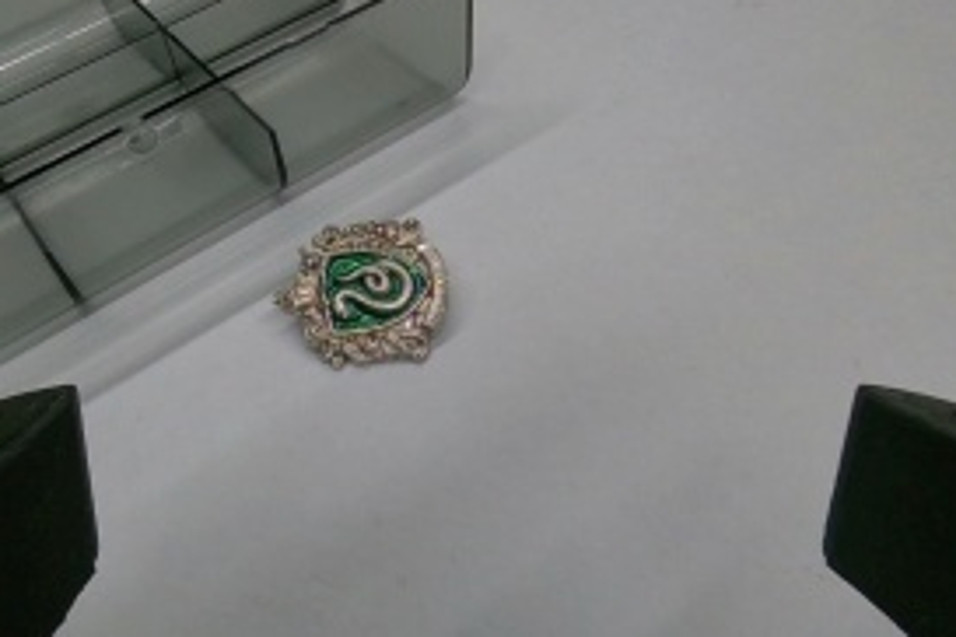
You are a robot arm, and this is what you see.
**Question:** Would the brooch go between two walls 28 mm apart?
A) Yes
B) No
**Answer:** B)

